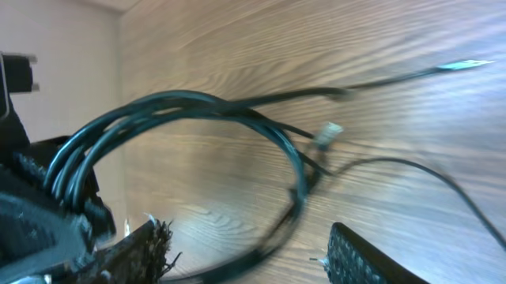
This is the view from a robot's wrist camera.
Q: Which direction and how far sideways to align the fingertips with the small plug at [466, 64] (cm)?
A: Maybe 21.1 cm to the right.
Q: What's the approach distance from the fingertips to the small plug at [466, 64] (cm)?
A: Something like 18.8 cm.
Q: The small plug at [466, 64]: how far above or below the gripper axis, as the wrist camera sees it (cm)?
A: Estimate: 3.6 cm up.
